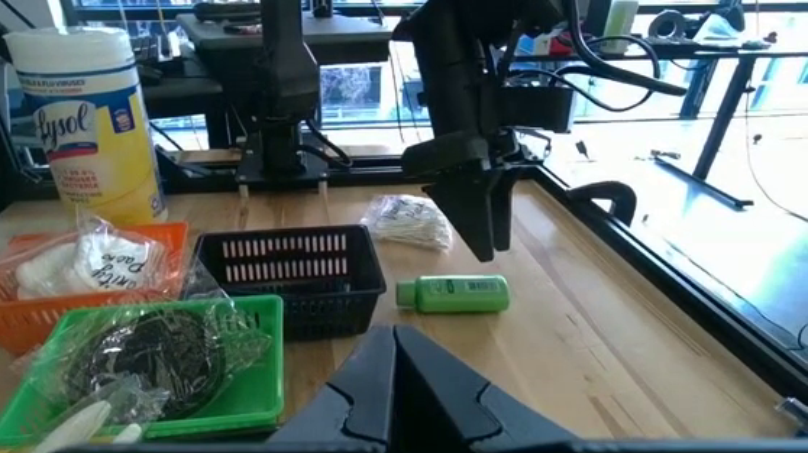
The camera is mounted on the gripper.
Tell me the distance from the camera to the green tube near (x=453, y=294). Use mm. Format: JSON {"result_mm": 407}
76 mm of clearance, enough for the green tube near (x=453, y=294)? Format: JSON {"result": true}
What is the true length of the green tube near (x=453, y=294), not its size in pixels? Use mm. Format: JSON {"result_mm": 100}
